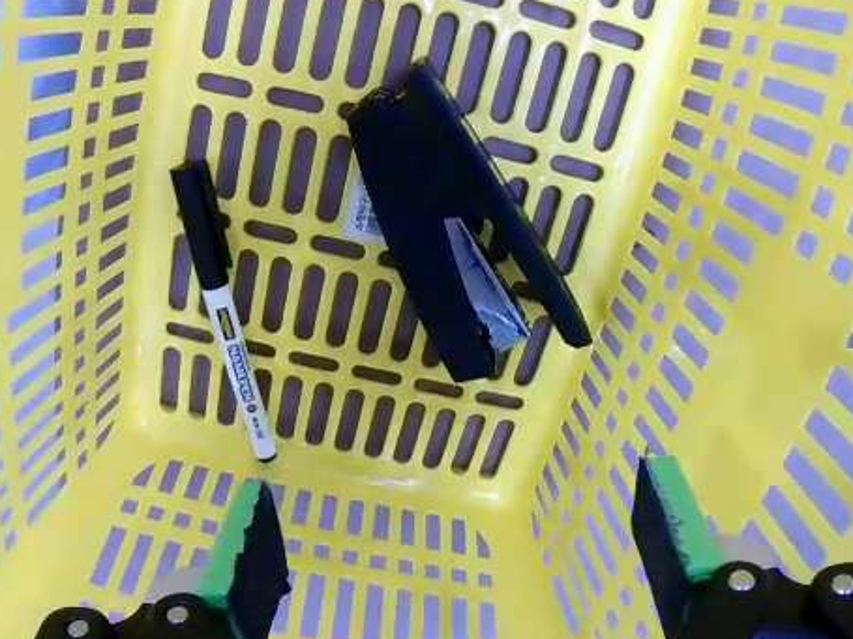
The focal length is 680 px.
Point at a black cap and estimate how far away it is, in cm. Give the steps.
Pixel: (203, 218)
Edges: (188, 163), (220, 284)
Size in the image = √((220 − 188)² + (284 − 163)²) = 125 px
Physical size ≈ 4.9 cm
Distance from the camera = focal length × physical size / size in the image = 680 × 4.9 / 125 = 26.7 cm
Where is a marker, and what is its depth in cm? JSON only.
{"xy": [190, 180], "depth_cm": 24.3}
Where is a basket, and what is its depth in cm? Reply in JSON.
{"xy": [718, 45], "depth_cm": 21.1}
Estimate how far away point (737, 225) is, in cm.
19.4
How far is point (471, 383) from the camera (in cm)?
29.4
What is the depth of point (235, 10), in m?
0.230
